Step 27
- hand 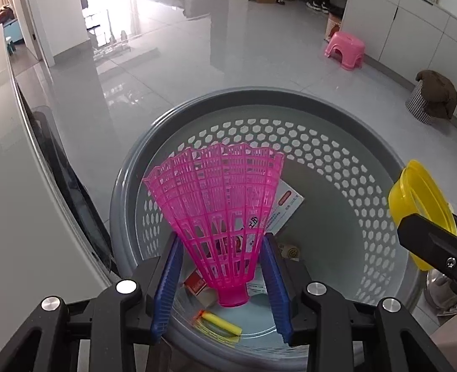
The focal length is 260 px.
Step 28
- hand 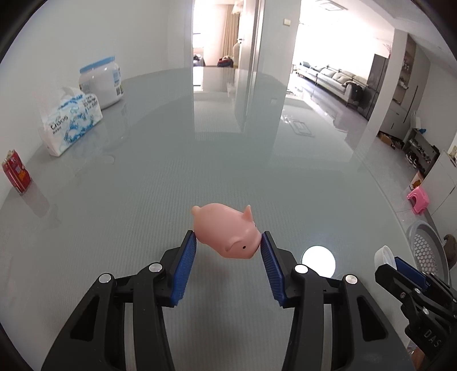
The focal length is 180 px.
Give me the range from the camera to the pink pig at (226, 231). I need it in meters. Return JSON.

{"estimate_m": 0.107}

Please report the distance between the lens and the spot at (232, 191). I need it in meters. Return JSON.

{"estimate_m": 0.206}

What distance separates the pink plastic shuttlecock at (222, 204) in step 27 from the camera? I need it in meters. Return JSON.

{"estimate_m": 0.101}

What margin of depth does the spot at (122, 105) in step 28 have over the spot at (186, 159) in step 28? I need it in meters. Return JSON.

{"estimate_m": 0.155}

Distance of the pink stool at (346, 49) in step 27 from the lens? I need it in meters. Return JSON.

{"estimate_m": 1.686}

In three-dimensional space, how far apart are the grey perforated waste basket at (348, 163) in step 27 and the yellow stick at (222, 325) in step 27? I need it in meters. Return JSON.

{"estimate_m": 0.280}

